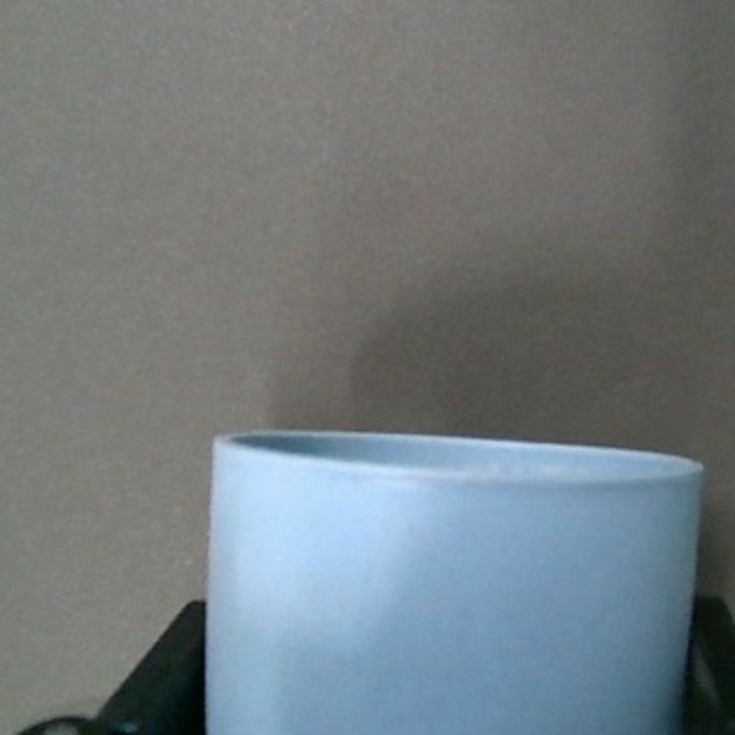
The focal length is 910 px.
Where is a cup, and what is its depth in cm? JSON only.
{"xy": [446, 626], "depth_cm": 11.1}
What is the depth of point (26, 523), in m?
0.19
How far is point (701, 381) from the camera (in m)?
0.18
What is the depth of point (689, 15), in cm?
18.5
